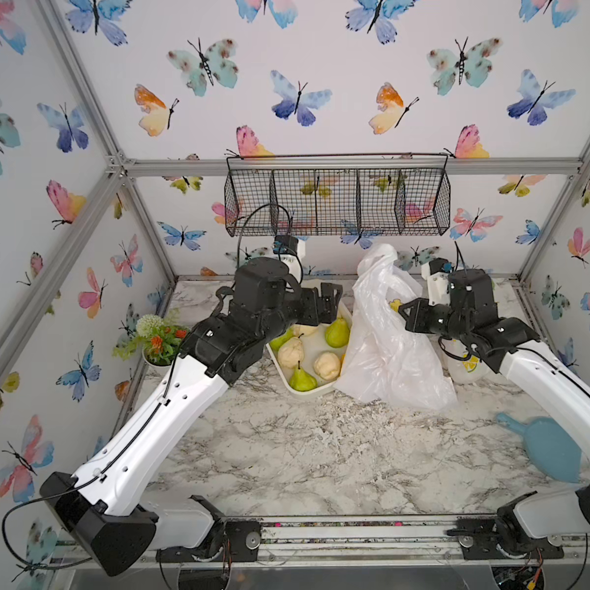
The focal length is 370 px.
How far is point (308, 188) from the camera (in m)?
0.982
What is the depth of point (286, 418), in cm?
92.7
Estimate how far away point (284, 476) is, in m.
0.839
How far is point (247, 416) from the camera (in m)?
0.931
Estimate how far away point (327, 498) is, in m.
0.810
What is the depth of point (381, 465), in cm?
85.5
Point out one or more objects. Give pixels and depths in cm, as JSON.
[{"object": "aluminium front rail", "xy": [324, 540], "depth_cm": 76.6}]
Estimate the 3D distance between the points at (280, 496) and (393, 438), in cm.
29.3
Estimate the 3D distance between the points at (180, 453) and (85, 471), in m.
0.505
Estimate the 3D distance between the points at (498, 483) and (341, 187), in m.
0.806
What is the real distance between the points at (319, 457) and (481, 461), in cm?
37.6
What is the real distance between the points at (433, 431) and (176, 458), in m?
0.614
